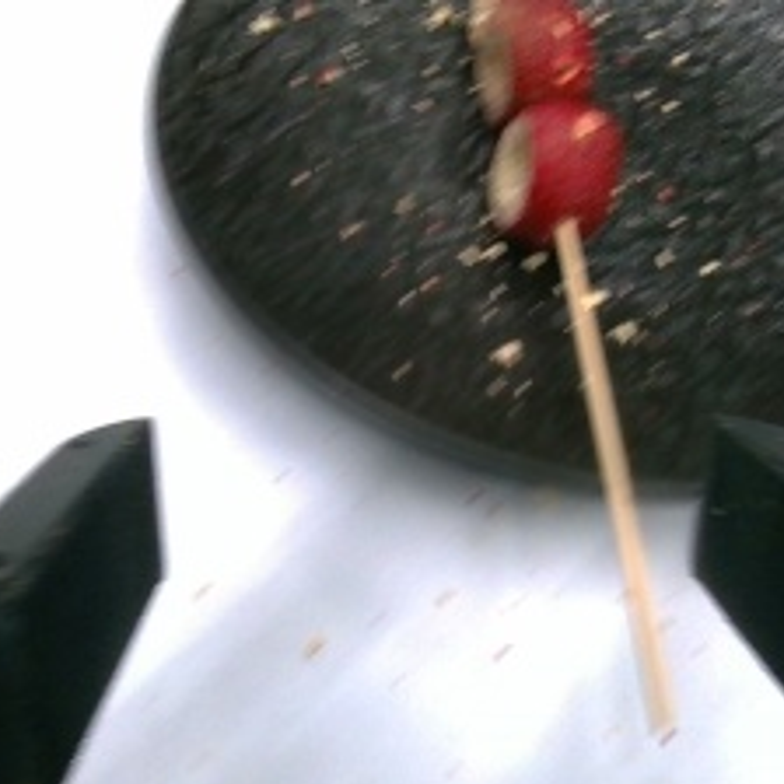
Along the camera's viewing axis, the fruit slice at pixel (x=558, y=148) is 16.0 cm out.
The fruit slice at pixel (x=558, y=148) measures 2.8 cm across.
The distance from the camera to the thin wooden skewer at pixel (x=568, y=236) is 16.5 cm.
